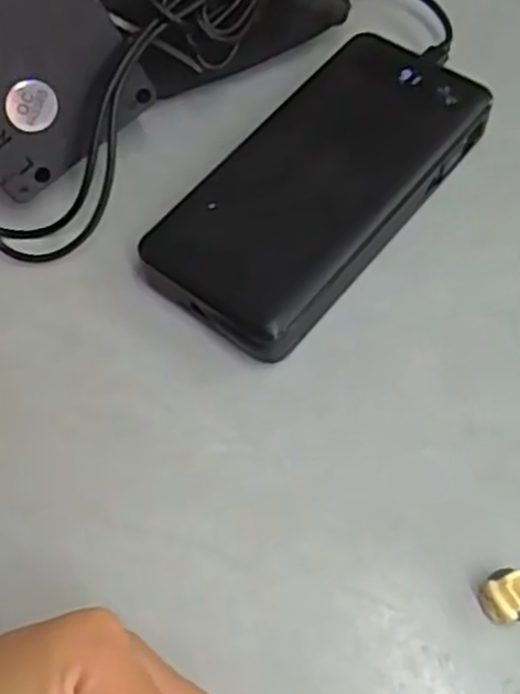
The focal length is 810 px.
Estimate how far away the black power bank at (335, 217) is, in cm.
34.0
